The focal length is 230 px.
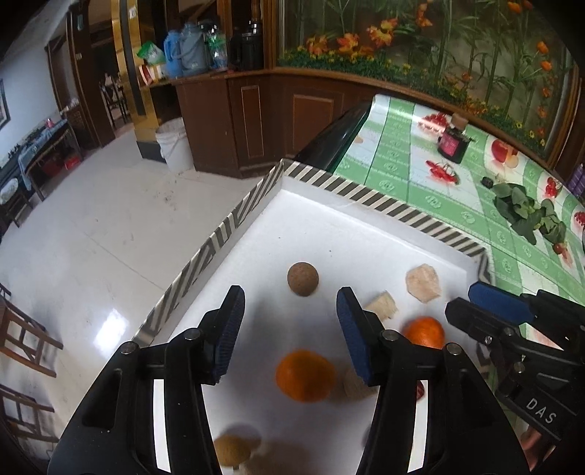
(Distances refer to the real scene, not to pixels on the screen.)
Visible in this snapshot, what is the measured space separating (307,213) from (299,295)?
0.273ft

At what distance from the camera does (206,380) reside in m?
0.06

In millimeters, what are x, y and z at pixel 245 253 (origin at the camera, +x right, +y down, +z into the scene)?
(-36, 12, 181)

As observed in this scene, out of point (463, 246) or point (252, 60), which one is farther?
point (252, 60)

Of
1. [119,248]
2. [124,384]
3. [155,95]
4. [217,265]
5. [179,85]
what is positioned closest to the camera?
[124,384]

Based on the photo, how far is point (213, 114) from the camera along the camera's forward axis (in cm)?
115.3

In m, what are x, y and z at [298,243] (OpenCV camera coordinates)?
(0.008, 0.003, 0.192)

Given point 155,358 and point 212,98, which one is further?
point 212,98

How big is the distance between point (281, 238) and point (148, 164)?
6.954 feet

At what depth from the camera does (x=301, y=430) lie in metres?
0.10

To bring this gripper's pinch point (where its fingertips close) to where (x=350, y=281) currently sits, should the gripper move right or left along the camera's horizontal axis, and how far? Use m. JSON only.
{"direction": "right", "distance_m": 0.049}

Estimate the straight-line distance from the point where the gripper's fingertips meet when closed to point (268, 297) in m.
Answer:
0.04

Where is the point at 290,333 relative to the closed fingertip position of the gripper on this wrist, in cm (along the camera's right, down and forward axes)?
(0.1, 3.0, 1.5)

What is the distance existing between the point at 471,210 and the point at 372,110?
0.33 m

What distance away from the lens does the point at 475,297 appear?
0.12 meters

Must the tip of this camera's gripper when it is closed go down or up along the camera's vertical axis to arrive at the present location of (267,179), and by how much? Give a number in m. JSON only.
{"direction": "up", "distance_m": 0.086}

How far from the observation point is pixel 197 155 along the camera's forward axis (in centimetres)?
145.8

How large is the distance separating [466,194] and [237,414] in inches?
15.68

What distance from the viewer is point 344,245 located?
0.637 ft

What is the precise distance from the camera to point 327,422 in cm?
10.8

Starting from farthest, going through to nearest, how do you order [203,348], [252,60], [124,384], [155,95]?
1. [155,95]
2. [252,60]
3. [203,348]
4. [124,384]

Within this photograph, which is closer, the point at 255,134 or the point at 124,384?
the point at 124,384

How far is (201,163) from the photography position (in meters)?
1.50

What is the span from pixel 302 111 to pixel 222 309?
128.9 cm

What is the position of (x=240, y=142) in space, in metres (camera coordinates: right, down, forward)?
(-0.311, -0.606, 1.305)

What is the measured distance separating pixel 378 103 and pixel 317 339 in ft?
1.70

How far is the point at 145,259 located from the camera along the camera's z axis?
3.543 ft
